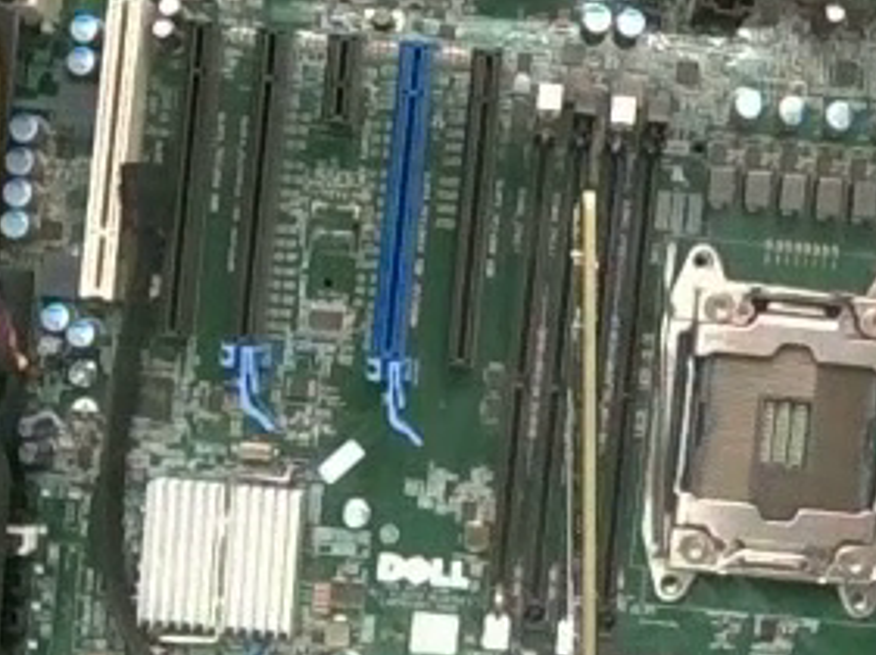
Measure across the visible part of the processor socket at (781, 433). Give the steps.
True size ≈ 8.4 cm
Edges: (770, 578), (794, 288)
Size in pixels = √((794 − 770)² + (578 − 288)²) = 291 px
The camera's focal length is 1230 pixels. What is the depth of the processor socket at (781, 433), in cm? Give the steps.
Distance = focal length × true size / size in pixels = 1230 × 8.4 / 291 = 35.5 cm
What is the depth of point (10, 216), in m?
0.347
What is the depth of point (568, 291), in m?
0.355
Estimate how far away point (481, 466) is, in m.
0.358
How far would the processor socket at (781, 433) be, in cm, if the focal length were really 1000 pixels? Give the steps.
Distance = focal length × true size / size in pixels = 1000 × 8.4 / 291 = 28.9 cm
